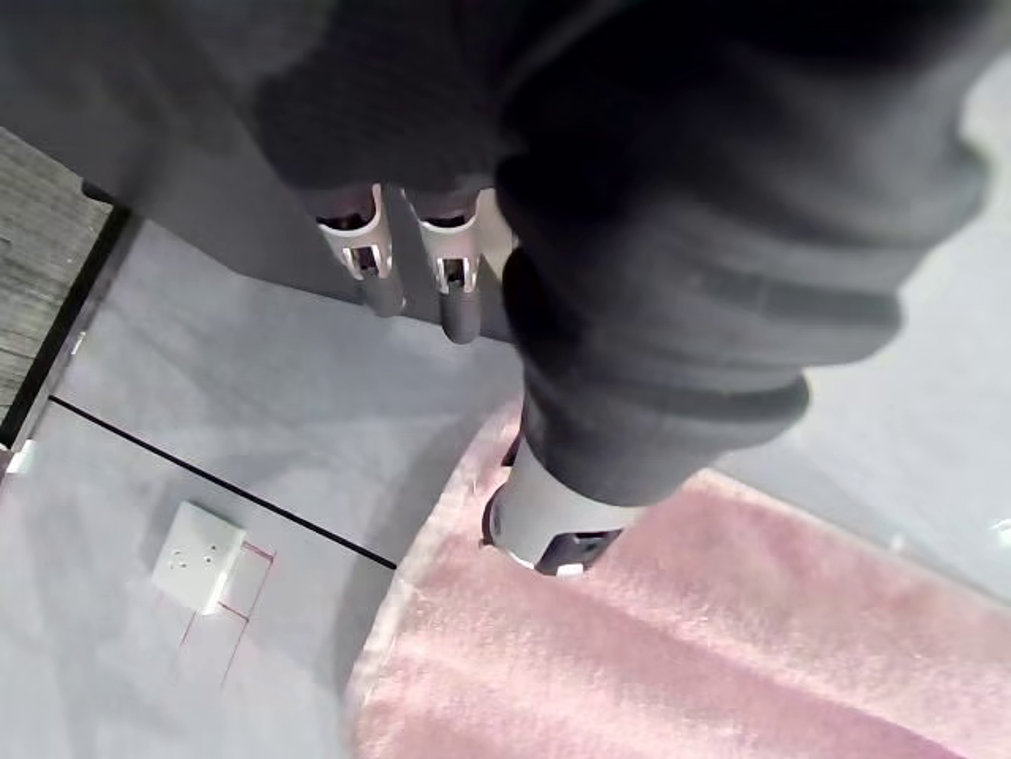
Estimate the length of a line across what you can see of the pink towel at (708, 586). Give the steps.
Actual size ≈ 36.0 cm
Edges: (392, 586), (951, 586)
Apparent size = 951 - 392 = 559 px
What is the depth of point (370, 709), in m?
0.33
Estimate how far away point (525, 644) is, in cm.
30.3
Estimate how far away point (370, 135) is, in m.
0.08
